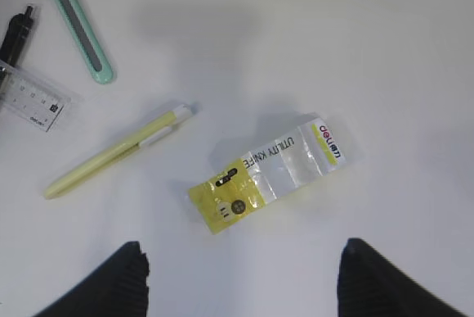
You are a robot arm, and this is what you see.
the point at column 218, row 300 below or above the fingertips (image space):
below
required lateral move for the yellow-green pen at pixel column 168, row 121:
left
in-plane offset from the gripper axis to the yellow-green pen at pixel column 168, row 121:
left: 0.05 meters / down: 0.02 meters
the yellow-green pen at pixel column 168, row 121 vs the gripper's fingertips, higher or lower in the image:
higher
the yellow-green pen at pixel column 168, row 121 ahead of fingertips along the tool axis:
0.19 meters
